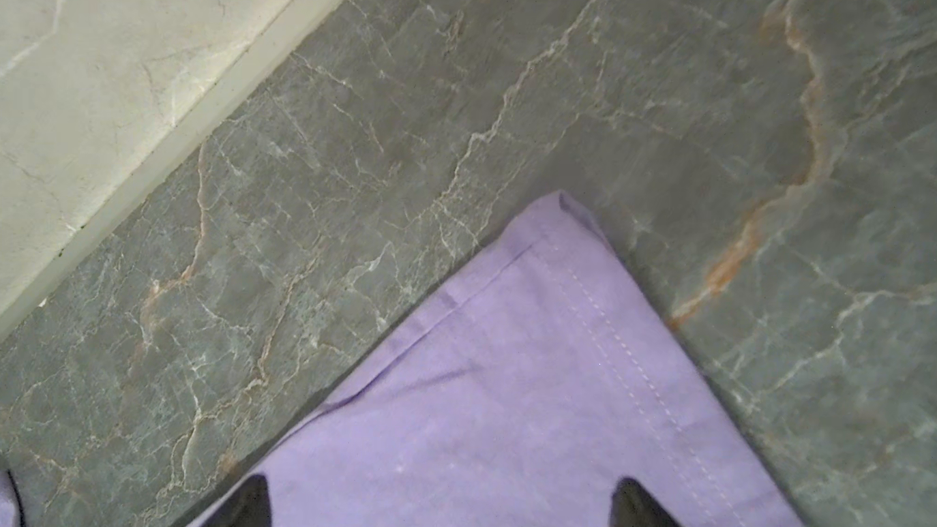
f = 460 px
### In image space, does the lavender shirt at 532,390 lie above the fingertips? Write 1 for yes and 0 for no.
1

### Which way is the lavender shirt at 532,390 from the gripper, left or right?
Right

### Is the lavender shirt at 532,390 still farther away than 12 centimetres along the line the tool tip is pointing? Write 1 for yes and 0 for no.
0

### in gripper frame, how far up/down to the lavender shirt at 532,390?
2.8 centimetres down

